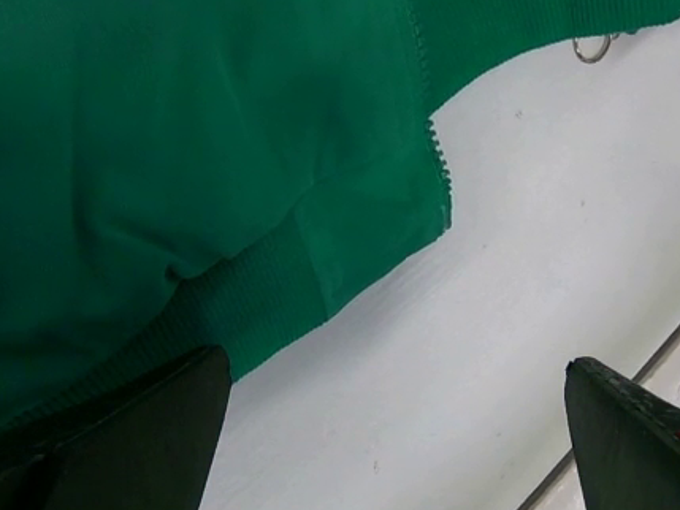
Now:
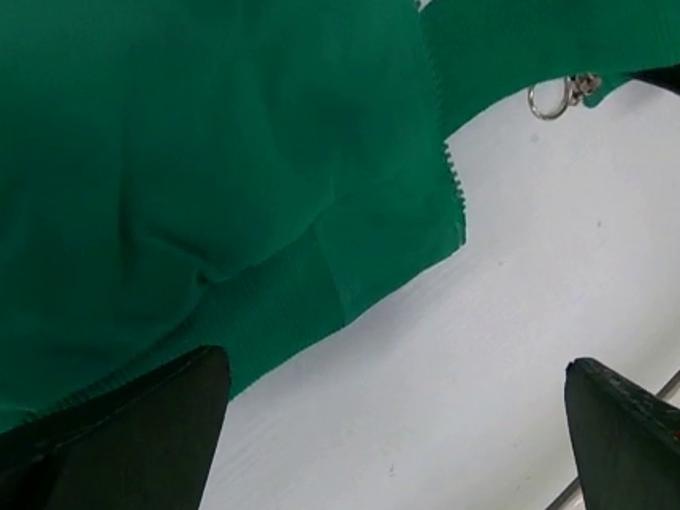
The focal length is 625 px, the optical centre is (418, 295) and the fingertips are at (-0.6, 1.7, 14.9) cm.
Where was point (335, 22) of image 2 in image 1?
out of view
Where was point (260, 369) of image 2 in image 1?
[240, 371]
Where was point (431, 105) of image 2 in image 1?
[416, 77]
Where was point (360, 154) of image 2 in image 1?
[341, 132]
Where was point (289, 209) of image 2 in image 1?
[266, 194]
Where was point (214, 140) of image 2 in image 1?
[181, 117]
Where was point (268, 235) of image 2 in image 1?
[244, 223]
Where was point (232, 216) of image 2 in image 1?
[203, 202]
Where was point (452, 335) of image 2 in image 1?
[436, 324]
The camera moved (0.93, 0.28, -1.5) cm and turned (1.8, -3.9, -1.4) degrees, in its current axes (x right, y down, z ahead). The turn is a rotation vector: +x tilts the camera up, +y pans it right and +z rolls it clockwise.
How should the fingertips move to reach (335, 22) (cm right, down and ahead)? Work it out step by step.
In image 1: out of view, so can't triangulate
Depth by eye ≈ 17.4 cm
Right of the camera = (x - centre x) * depth / focal length = (335 - 418) * 17.4 / 625 = -2.3 cm
Down from the camera = (y - centre y) * depth / focal length = (22 - 295) * 17.4 / 625 = -7.6 cm
Offset = (right, down, depth) - fingertips = (-2.3, -7.6, 17.4) - (-0.6, 1.7, 14.9) = (-1.7, -9.3, 2.5) cm
Between the fingers? no
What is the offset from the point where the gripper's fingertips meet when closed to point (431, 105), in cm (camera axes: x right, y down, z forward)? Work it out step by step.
In image 1: (416, 77)
Lens distortion: small
Corrected for the turn = (416, 77) rotated by (-1.8, 3.9, 1.4) degrees = (463, 99)
Parallax in x = 463 - 431 = 32 px
Pixels from centre = 463 - 418 = 45 px
Depth = (focal length * move right - pixels from centre * move ahead) / parallax = (625 * 0.93 - 45 * (-1.5)) / 32 = (581.25 - (-67.5)) / 32 = 648.75 / 32 = 20.3 cm
Right of the camera = (x - centre x) * depth / focal length = (431 - 418) * 20.3 / 625 = 0.4 cm
Down from the camera = (y - centre y) * depth / focal length = (105 - 295) * 20.3 / 625 = -6.2 cm
Offset = (right, down, depth) - fingertips = (0.4, -6.2, 20.3) - (-0.6, 1.7, 14.9) = (1.0, -7.9, 5.4) cm
Between the fingers? no
